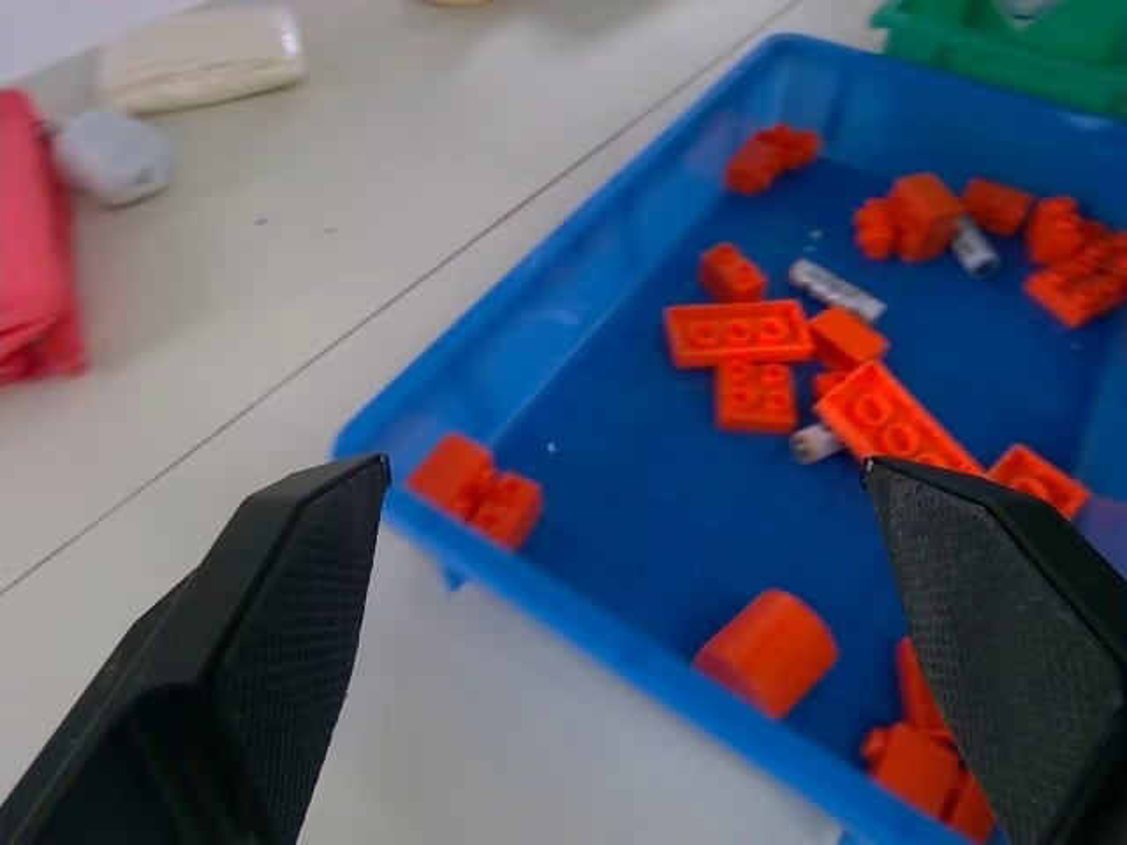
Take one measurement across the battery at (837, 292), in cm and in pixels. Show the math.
True span ≈ 4.8 cm
Endpoints: (791, 266), (879, 317)
Span in the image = √((879 − 791)² + (317 − 266)²) = 102 px
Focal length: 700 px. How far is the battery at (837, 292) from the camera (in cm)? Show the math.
Depth = focal length × true span / span in the image = 700 × 4.8 / 102 = 32.9 cm
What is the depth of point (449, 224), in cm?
38.6
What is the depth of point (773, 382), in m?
0.286
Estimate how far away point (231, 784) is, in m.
0.061
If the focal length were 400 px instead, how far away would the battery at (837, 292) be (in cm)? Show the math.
Depth = focal length × true span / span in the image = 400 × 4.8 / 102 = 18.8 cm
